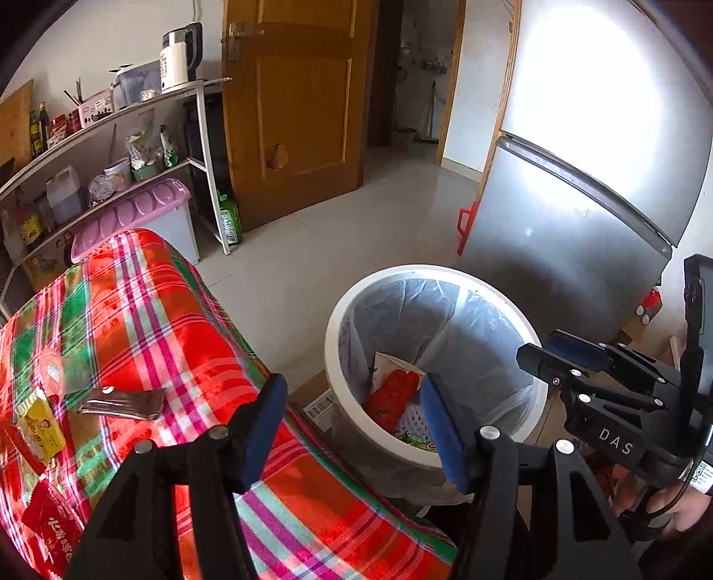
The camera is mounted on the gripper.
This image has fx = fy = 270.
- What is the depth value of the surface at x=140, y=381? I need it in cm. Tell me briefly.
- Somewhere near 15.5 centimetres.
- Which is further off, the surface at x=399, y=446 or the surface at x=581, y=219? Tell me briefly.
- Farther: the surface at x=581, y=219
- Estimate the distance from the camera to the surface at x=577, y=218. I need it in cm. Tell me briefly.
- It's 40.1 centimetres away.
